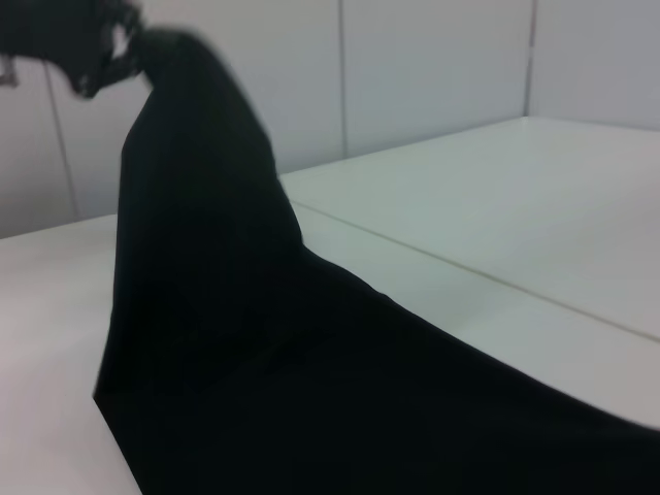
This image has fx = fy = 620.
(1) What's the depth to point <281, 25>? Answer in m. Format: JSON
Solution: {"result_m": 0.819}
(2) What's the depth to point <437, 366>? Answer in m. Format: JSON
Solution: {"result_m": 0.393}
(3) What's the depth to point <43, 420>? Answer in m. Format: JSON
Solution: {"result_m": 0.365}
(4) What's the depth to point <520, 199>? Answer in m. Format: JSON
Solution: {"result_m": 0.706}
(5) What's the depth to point <515, 175>? Answer in m. Format: JSON
Solution: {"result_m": 0.799}
(6) What's the depth to point <442, 293>? Answer in m. Format: JSON
Solution: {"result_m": 0.491}
(7) Can you tell if point <61, 104> is more than 0.4 m away from the camera? Format: JSON
Solution: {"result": true}
